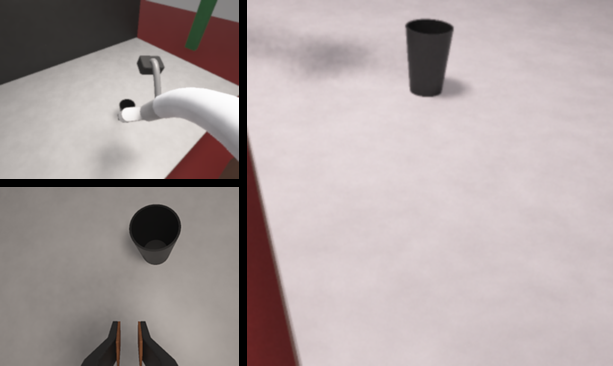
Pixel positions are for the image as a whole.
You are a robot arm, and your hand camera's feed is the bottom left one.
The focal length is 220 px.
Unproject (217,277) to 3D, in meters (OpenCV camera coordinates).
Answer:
(0.165, 0.002, 0.362)

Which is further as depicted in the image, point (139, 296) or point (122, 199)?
point (122, 199)

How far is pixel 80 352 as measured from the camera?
0.374 meters

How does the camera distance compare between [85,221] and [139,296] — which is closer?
[139,296]

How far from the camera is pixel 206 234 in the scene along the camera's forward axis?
0.382 metres

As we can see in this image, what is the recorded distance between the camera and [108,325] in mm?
376

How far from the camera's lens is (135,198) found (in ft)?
1.391

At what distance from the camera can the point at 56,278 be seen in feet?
1.359

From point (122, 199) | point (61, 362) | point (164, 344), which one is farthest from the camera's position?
point (122, 199)

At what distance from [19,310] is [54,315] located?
0.074 meters

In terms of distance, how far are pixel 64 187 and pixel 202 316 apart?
374mm

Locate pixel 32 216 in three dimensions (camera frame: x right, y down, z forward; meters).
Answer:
(-0.182, -0.127, 0.457)

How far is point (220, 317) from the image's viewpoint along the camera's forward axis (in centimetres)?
34.7

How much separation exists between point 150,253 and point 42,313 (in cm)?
23.5

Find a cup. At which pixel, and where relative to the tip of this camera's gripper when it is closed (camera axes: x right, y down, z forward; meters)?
(155, 232), offset (0.053, -0.120, 0.196)

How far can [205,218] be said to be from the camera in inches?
15.34

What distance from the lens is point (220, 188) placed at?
398mm

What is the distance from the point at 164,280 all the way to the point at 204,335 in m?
0.111
